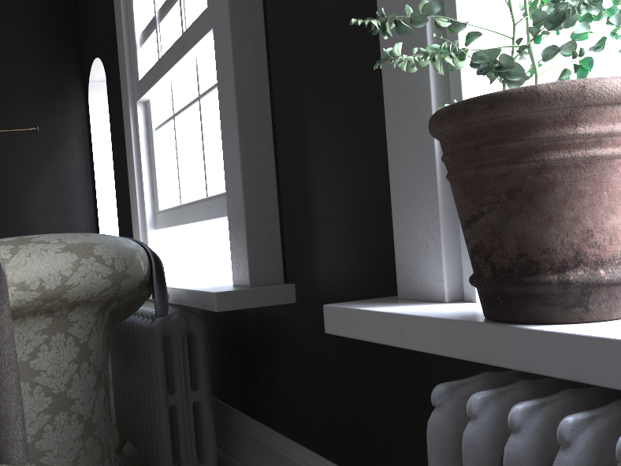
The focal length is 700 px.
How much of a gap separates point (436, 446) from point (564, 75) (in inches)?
24.8

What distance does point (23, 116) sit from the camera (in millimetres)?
5773

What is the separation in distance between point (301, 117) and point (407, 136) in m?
0.83

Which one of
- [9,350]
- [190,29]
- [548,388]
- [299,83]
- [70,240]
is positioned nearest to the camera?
[548,388]

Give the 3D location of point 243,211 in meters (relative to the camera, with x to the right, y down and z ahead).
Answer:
(-0.24, -0.07, 2.46)

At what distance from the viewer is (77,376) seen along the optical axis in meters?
2.09

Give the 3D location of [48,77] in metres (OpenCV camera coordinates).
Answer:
(-2.21, -1.31, 5.88)

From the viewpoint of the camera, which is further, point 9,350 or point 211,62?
point 211,62

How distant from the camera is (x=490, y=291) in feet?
3.63

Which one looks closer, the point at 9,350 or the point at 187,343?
the point at 9,350

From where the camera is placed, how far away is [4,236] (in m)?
5.66

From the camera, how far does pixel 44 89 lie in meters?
5.86

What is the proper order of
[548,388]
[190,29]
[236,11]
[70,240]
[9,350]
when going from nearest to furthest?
1. [548,388]
2. [9,350]
3. [70,240]
4. [236,11]
5. [190,29]

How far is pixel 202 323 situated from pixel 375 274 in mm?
1148

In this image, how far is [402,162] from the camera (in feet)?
5.14

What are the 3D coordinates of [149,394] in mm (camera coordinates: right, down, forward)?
(-675, 677, 2880)

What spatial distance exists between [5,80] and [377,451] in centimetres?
497

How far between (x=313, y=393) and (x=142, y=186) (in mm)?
2004

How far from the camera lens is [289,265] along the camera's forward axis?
2475mm

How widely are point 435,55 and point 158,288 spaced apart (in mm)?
1398

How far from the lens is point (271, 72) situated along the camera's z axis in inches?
98.7

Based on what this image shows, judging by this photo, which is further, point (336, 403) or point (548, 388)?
point (336, 403)

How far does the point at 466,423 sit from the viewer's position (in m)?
1.11
